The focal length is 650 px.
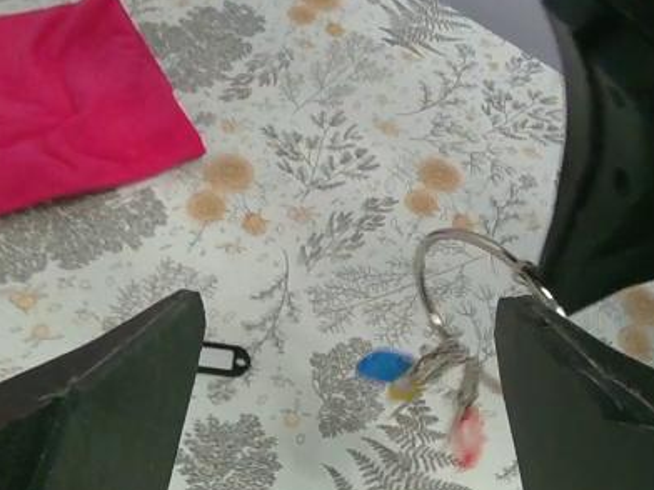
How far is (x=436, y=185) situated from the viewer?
56.1 centimetres

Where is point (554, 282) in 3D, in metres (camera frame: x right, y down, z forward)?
(0.079, 0.013, 0.222)

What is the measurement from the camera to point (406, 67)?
65.4cm

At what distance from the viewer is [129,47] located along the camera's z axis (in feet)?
1.87

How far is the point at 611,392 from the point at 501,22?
743mm

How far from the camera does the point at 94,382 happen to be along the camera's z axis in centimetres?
9.4

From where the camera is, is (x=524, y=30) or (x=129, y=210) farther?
(x=524, y=30)

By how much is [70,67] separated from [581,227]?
0.47 m

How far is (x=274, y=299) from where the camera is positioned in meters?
0.46

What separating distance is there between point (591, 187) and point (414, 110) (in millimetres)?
437

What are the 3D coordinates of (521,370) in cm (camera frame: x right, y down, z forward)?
(4.1, 2.6, 13.4)

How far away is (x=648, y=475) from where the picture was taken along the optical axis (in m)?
0.07

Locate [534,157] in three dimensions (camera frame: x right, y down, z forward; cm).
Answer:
(19.9, -8.4, 60.8)

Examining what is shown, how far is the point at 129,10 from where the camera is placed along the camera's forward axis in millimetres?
625

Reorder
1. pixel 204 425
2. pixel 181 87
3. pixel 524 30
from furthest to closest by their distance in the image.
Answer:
pixel 524 30 → pixel 181 87 → pixel 204 425

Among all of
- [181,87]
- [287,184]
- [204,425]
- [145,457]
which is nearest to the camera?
[145,457]

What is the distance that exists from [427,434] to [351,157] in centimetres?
24.7

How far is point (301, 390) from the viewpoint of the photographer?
1.398 feet

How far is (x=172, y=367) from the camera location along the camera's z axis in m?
0.13

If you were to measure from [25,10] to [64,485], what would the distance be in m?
0.62

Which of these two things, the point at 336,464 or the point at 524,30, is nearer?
the point at 336,464

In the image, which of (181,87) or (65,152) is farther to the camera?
(181,87)
